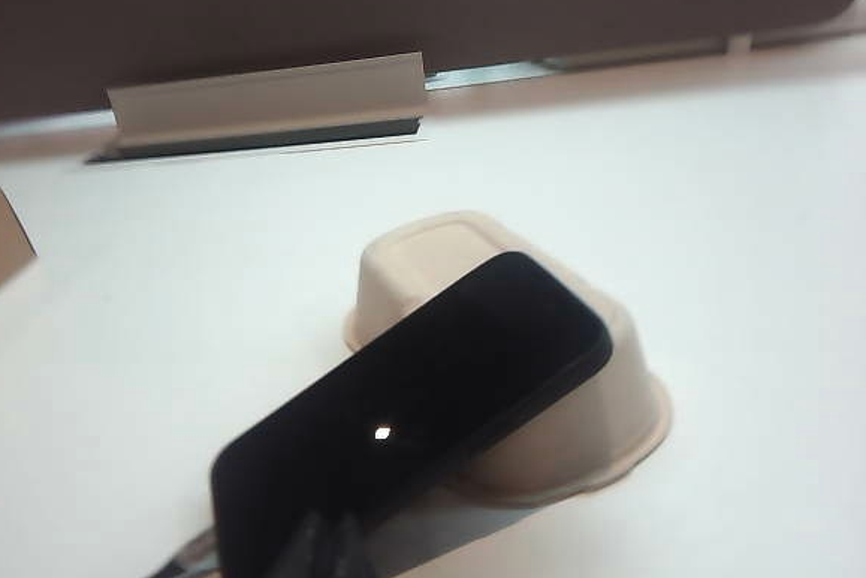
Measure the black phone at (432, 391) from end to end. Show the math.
True size ≈ 16.2 cm
Opposite edges: (218, 542), (574, 293)
Size in pixels = √((574 - 218)² + (542 - 293)²) = 434 px
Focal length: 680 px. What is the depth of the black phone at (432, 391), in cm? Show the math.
Distance from the camera = focal length · true size / size in pixels = 680 · 16.2 / 434 = 25.4 cm
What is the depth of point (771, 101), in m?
0.59
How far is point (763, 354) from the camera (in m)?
0.33
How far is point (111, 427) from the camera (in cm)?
35.7
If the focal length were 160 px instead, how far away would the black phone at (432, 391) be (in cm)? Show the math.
Distance from the camera = focal length · true size / size in pixels = 160 · 16.2 / 434 = 6.0 cm
